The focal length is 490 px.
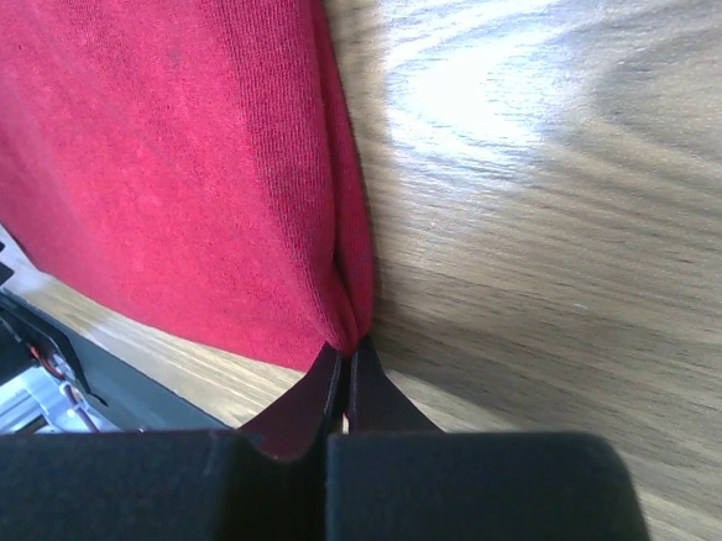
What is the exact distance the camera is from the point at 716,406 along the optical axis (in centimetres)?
9.1

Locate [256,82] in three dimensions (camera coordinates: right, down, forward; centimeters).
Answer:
(-2.3, -4.1, 10.6)

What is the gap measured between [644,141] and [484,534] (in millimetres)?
70

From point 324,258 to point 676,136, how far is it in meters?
0.077

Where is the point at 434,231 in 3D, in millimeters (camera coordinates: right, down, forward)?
(17, -9, 111)

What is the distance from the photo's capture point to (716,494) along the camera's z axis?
0.333 ft

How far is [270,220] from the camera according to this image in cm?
12.2

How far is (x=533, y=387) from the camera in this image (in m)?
0.117

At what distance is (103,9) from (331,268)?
0.093 meters

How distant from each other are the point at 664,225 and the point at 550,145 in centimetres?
2.3

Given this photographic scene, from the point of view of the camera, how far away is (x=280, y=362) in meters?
0.171

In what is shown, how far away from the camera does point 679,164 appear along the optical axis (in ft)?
0.244

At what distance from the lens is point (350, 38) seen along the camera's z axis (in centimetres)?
9.7

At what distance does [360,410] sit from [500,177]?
0.052 metres

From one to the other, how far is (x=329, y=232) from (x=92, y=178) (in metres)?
0.121

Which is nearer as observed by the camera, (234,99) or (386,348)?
(234,99)

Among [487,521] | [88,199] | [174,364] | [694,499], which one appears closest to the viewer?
[487,521]

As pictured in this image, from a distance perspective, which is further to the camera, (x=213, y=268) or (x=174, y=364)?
(x=174, y=364)

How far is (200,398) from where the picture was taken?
0.275 meters

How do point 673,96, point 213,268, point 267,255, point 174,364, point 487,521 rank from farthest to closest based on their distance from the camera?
point 174,364 > point 213,268 > point 267,255 > point 673,96 > point 487,521

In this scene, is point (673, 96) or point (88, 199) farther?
point (88, 199)

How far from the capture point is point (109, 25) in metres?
0.133

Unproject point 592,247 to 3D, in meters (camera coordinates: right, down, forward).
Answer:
(0.044, -0.004, 0.090)
